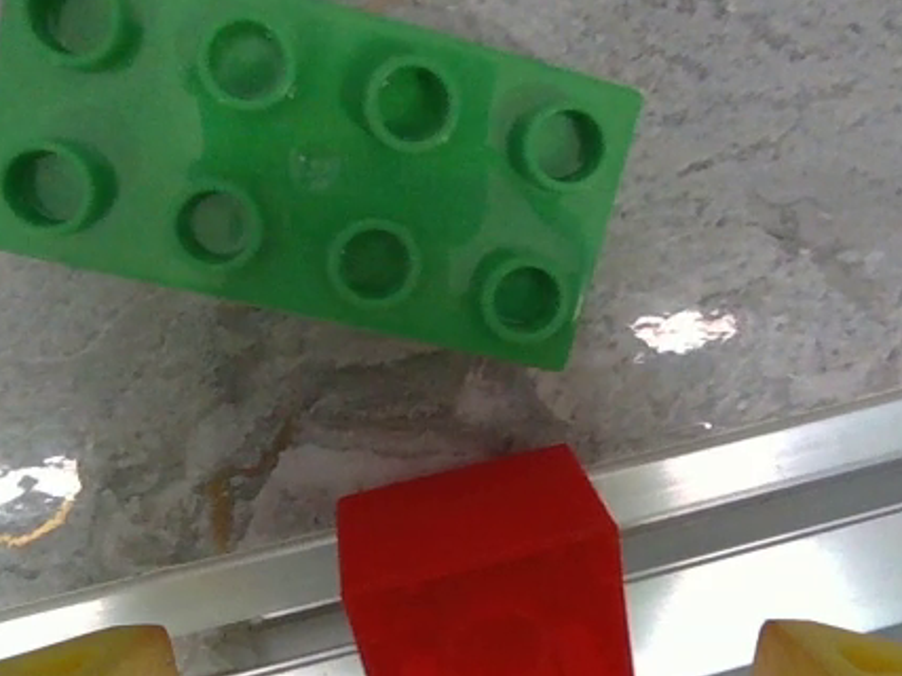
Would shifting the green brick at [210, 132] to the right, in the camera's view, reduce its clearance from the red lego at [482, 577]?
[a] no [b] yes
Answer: b
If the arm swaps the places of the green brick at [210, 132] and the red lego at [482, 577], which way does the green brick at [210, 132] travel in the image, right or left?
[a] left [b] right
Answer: b
